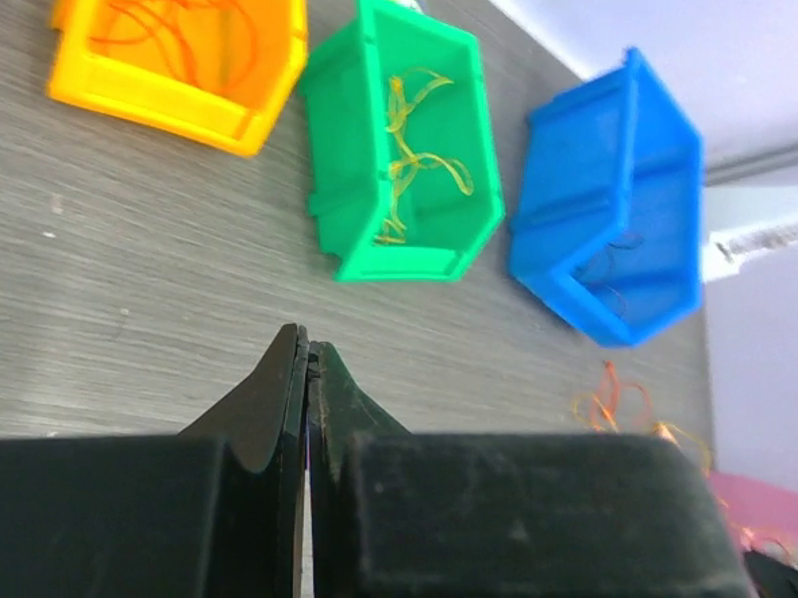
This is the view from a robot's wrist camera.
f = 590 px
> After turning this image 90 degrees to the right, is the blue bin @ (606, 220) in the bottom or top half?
bottom
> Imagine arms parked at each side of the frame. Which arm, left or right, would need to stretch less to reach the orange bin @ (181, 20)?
left
